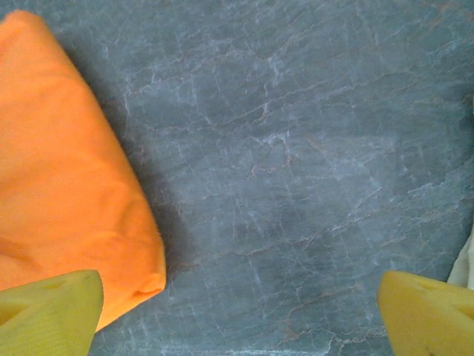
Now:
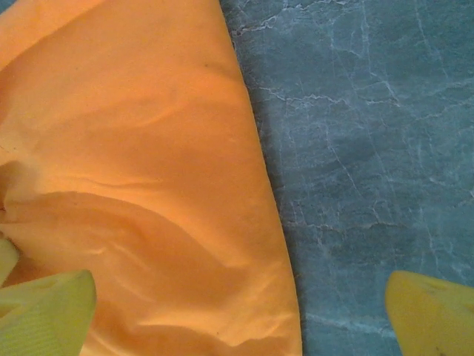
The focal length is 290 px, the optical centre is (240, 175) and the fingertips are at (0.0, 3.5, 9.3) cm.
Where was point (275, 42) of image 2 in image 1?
[148, 99]
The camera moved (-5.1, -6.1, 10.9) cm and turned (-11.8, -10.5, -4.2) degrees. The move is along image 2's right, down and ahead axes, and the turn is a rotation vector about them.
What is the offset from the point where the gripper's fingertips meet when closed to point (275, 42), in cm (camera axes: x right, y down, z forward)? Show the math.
Same point in image 1: (148, 99)
Lens distortion: small
Without the rotation = (148, 99) rotated by (11.8, 10.5, 4.2) degrees = (207, 30)
Shift in x = 207 - 275 = -68 px
Pixels from centre = 207 - 240 = -33 px
Depth = (focal length × move right - pixels from centre × move ahead) / shift = (290 × (-5.1) - (-33) × 10.9) / (-68) = (-1479 - (-359.7)) / (-68) = -1119.3 / (-68) = 16.5 cm
Right of the camera = (x - centre x) × depth / focal length = (275 - 240) × 16.5 / 290 = 2.0 cm
Down from the camera = (y - centre y) × depth / focal length = (42 - 175) × 16.5 / 290 = -7.6 cm
From the fingertips = (right, down, depth) - fingertips = (2.0, -7.6, 16.5) - (0.0, 3.5, 9.3) = (2.0, -11.1, 7.2) cm
Would closing now pinch that exact spot? no
